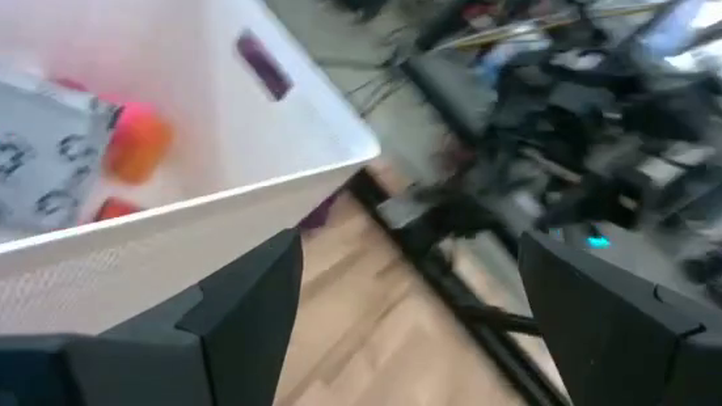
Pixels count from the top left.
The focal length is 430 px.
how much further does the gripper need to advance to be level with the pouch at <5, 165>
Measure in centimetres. 20.3 cm forward.
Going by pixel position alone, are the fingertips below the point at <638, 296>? No.
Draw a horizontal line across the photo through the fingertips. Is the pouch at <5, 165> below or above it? In the photo, the pouch at <5, 165> is above the fingertips.
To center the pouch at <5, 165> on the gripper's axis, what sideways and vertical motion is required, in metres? You'd move 0.290 m left and 0.047 m down.
